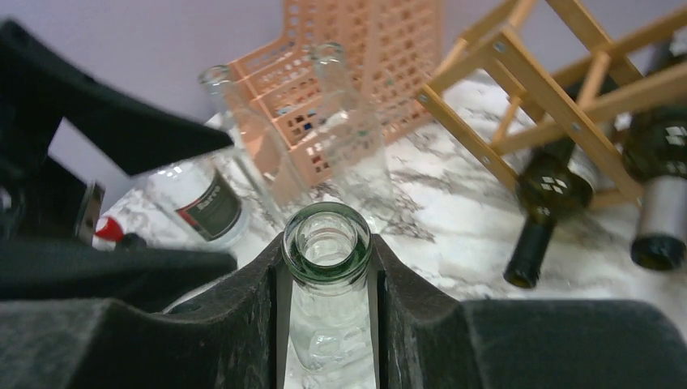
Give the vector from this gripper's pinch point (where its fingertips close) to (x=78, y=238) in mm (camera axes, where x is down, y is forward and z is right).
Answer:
(3, 32, -134)

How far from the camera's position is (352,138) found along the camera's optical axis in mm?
353

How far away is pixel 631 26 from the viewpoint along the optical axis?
18.27 inches

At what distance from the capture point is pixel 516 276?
1.043ft

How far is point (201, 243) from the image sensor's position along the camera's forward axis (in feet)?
1.667

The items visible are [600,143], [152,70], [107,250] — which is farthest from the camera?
[152,70]

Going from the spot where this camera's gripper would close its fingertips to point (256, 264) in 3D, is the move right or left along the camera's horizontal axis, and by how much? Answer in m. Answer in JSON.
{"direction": "left", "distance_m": 0.022}

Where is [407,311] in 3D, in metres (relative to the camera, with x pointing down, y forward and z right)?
(0.022, 0.068, 0.012)

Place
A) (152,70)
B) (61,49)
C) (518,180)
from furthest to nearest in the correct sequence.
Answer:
(152,70)
(61,49)
(518,180)

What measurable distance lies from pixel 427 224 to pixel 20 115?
0.412 metres

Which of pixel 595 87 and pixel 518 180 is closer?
pixel 595 87

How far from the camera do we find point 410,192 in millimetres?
512

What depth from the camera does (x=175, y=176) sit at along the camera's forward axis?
1.398ft

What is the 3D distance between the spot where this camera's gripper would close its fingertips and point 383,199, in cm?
32.9

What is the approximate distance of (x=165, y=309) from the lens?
165mm

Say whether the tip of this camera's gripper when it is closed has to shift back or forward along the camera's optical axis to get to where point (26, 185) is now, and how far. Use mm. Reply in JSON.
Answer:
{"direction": "forward", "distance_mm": 20}

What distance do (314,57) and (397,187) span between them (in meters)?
0.264

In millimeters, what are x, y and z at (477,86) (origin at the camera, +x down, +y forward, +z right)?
(-195, 619, 234)

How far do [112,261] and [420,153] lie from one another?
0.474m

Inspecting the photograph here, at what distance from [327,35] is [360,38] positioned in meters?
0.089

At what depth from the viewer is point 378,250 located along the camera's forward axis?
0.401 ft

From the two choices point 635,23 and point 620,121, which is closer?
point 620,121

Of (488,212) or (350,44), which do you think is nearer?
(488,212)

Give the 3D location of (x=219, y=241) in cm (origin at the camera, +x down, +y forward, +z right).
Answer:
(6.5, 50.3, -18.1)

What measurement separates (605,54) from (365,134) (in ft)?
0.862

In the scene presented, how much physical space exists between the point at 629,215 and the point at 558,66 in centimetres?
26.8

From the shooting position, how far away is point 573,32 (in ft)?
1.205
